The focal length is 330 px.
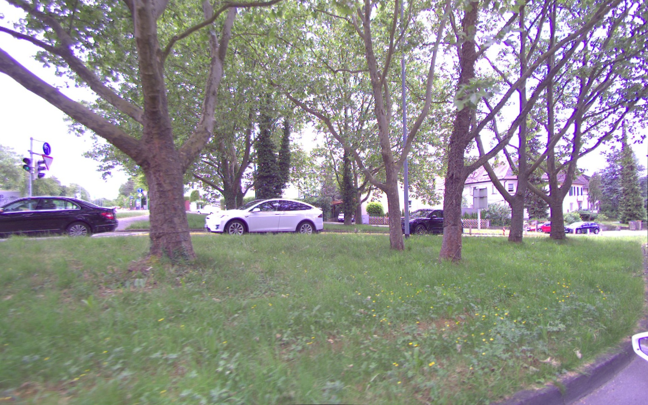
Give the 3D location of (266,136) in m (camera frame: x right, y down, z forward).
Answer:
(-5.27, -5.82, 29.27)

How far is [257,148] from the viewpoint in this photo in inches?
1138

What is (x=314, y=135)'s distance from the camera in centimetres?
3813

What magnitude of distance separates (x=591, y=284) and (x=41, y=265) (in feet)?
30.2

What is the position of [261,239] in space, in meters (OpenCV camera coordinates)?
(-1.89, 0.97, 9.59)

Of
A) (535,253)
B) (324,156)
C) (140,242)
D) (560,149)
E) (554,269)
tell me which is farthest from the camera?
(324,156)

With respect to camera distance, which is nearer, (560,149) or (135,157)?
(135,157)

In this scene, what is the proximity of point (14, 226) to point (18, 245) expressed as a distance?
3.78m

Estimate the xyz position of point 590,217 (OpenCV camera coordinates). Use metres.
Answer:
(40.06, 1.77, 50.44)

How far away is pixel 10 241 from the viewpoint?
755 centimetres

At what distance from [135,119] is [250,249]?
378 centimetres

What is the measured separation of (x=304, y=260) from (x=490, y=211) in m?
42.0

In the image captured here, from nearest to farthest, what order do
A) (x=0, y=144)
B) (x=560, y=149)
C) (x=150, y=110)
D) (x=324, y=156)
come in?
1. (x=150, y=110)
2. (x=560, y=149)
3. (x=324, y=156)
4. (x=0, y=144)

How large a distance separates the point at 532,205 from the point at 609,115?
108 ft

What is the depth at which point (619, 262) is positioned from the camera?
803 cm

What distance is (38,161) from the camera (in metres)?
14.8

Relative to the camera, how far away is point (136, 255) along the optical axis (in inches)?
247

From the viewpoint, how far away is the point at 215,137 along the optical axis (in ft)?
63.0

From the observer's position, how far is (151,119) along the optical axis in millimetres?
5888

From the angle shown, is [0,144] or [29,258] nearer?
[29,258]

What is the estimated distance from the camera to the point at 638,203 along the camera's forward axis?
2540 inches

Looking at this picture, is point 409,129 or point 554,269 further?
point 409,129

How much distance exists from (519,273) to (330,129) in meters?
7.19
